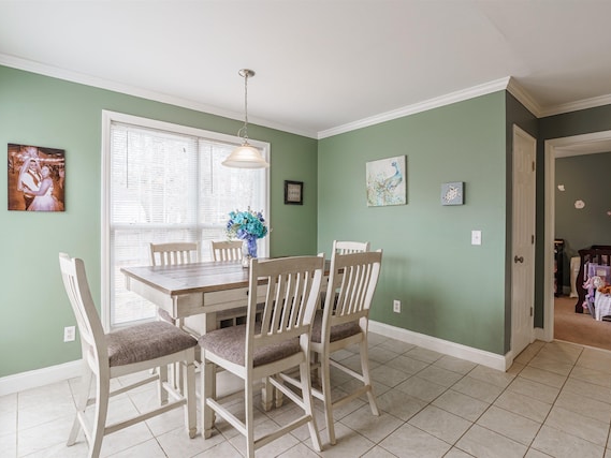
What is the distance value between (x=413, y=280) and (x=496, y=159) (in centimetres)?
141

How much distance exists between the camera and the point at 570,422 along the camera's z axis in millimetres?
1965

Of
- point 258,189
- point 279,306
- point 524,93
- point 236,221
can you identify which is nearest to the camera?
point 279,306

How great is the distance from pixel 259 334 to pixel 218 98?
96.7 inches

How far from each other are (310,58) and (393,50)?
609 millimetres

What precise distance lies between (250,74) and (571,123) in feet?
10.6

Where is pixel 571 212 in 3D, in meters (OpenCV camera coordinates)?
(4.74, -0.29, 5.49)

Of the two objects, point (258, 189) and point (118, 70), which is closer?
point (118, 70)

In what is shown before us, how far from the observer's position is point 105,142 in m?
2.81

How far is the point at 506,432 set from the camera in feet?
6.19

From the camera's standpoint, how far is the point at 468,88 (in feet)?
9.39

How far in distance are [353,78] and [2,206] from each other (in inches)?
114

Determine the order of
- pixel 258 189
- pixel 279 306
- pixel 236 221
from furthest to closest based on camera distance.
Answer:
pixel 258 189
pixel 236 221
pixel 279 306

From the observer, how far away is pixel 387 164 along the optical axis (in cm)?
359

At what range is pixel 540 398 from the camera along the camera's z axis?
224cm

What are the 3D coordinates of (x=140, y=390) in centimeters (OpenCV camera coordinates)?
(-125, 123, 247)

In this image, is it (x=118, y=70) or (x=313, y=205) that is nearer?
(x=118, y=70)

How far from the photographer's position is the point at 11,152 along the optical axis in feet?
8.00

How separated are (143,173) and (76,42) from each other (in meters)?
1.12

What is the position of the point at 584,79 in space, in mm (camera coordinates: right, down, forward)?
(2372, -1267, 2614)

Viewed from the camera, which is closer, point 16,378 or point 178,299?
point 178,299

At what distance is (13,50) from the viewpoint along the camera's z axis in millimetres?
2363

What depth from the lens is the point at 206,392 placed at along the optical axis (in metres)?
1.89
